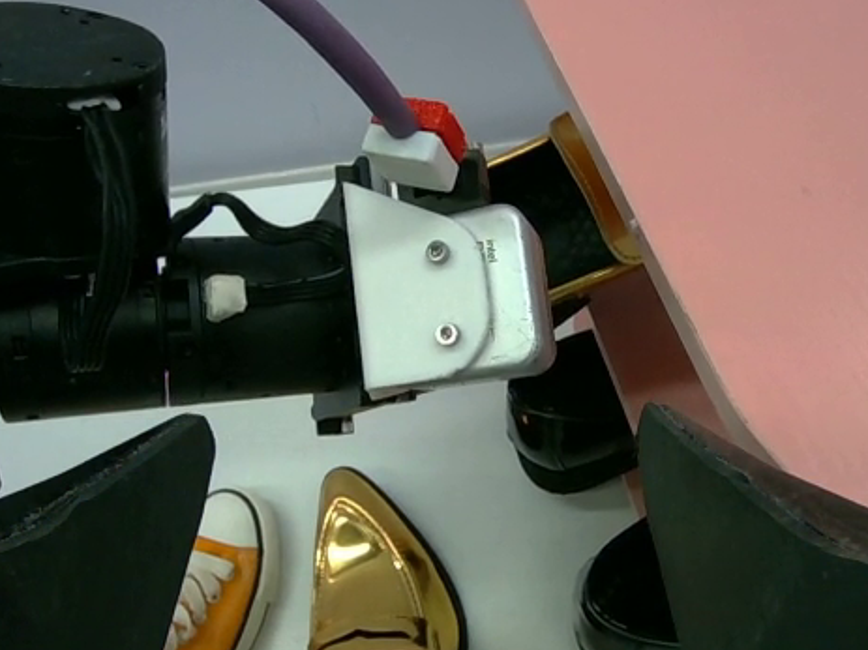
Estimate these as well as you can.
<question>To swap the orange sneaker and the glossy black shoe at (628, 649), which way should someone at the camera slide the orange sneaker, right or left?
(A) right (B) left</question>
<answer>A</answer>
<question>To widen the gap between the orange sneaker and the glossy black shoe by nudging only the glossy black shoe, which side of the glossy black shoe do you touch, right or left, in the camera's view?
(A) right (B) left</question>
<answer>B</answer>
